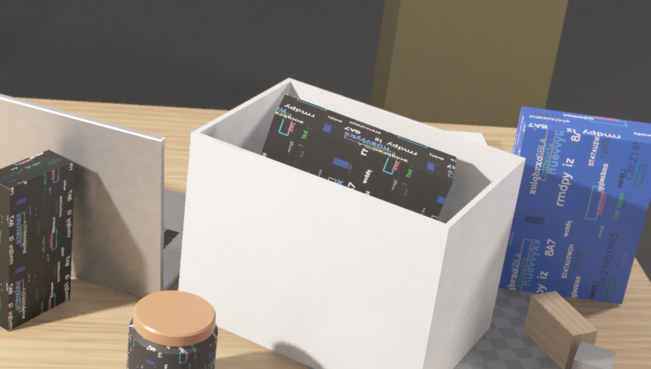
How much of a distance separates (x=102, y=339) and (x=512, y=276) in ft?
1.651

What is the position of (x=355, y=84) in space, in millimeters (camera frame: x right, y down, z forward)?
(82, -279, 3659)

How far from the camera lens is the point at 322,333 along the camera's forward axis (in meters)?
1.385

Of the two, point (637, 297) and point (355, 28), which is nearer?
point (637, 297)

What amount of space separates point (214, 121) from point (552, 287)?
477 mm

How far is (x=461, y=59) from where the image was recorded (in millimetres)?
2976

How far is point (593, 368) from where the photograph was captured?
4.617 feet

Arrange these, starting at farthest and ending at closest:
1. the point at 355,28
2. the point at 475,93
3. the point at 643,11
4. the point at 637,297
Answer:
the point at 643,11 > the point at 355,28 > the point at 475,93 > the point at 637,297

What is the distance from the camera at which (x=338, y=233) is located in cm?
132.8

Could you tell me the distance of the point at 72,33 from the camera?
3.739 meters

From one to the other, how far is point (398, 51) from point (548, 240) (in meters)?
1.432

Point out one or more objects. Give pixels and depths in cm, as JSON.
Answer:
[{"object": "block", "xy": [557, 327], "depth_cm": 146.3}, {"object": "jar", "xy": [173, 332], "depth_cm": 126.3}]

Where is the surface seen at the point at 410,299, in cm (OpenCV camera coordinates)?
(8.5, 11.5, 131.3)

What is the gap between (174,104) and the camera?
11.154 feet

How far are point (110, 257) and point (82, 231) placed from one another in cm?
4.4

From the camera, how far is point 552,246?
1.571m

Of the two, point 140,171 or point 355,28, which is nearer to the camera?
point 140,171

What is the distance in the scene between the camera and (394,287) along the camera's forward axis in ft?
4.323
